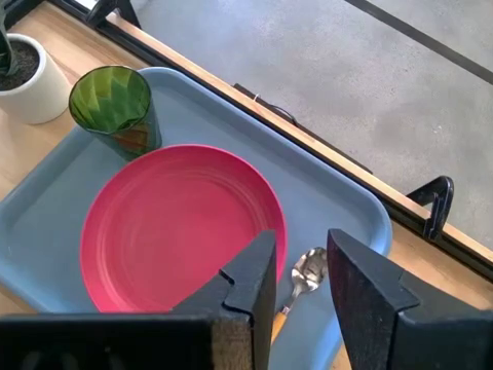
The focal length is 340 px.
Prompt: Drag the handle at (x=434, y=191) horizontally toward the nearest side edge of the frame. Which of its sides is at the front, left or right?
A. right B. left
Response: A

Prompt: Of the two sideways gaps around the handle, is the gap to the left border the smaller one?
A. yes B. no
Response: B

